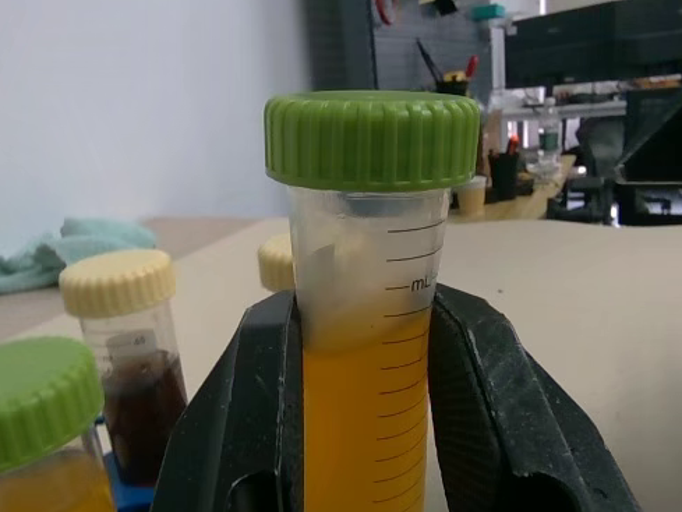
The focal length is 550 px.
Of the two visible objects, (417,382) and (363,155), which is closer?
(363,155)

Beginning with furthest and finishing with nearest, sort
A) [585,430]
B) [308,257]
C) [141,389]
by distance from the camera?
1. [141,389]
2. [308,257]
3. [585,430]

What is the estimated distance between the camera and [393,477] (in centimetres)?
9.7

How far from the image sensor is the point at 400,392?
93 mm

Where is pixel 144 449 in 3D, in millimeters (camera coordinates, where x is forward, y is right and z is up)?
(177, -65, -65)

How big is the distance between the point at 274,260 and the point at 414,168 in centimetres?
9.7

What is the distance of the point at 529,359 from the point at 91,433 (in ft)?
0.292

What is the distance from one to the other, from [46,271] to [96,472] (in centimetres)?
53.0

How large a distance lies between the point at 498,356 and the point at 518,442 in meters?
0.015

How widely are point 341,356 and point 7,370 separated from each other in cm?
7.0

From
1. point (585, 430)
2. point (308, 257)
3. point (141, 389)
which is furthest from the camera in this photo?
point (141, 389)

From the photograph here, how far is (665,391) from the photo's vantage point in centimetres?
28.0

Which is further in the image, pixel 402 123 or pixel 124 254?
pixel 124 254

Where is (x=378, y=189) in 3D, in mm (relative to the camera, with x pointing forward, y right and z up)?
(76, 5, 9)

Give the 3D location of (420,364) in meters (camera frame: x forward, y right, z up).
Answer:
(0.094, 0.013, -0.019)

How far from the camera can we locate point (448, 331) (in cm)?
8.3

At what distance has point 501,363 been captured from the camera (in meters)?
0.072

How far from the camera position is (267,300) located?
0.093m

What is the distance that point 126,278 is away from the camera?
161 mm

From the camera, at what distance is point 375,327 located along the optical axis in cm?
8.6

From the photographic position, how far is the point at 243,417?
0.063m

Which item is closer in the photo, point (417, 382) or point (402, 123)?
point (402, 123)

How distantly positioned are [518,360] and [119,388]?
0.137 metres
